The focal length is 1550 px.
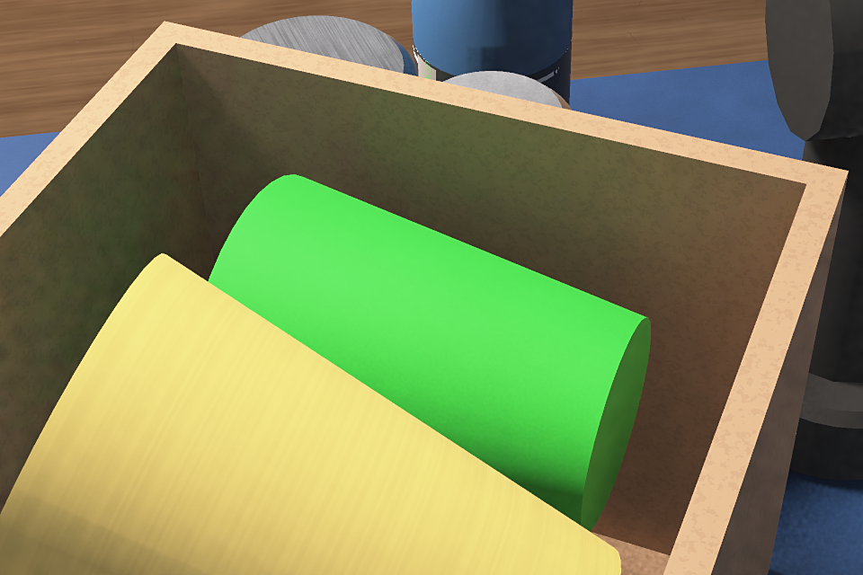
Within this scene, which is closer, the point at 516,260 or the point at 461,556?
the point at 461,556

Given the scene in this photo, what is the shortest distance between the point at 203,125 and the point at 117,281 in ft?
0.18

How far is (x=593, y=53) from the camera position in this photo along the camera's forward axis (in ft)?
3.54

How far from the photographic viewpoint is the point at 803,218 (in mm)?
382

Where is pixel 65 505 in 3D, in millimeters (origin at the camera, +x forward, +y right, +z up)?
(277, -66, -39)

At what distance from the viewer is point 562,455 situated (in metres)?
0.37

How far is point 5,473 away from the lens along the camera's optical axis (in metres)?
0.42

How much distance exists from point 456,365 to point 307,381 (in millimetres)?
74

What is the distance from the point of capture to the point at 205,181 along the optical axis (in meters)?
0.48

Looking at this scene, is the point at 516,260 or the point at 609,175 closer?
the point at 609,175

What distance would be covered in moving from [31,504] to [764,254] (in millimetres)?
215

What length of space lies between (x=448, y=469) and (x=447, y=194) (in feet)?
0.49

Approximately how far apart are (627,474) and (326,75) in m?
0.16

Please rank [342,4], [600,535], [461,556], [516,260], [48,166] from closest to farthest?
[461,556] < [48,166] < [516,260] < [600,535] < [342,4]

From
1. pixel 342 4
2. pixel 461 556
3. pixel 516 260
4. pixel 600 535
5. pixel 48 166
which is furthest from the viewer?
pixel 342 4

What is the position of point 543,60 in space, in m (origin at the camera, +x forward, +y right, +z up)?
(0.565, 0.041, 0.083)

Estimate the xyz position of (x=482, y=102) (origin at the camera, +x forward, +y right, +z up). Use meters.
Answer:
(0.420, 0.014, 0.050)

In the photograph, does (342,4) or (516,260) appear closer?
(516,260)

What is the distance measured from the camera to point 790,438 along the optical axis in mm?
444

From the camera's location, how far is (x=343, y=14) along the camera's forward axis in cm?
103.2

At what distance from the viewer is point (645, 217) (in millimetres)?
420

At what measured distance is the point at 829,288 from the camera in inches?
19.65

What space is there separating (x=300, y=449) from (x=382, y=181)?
171mm
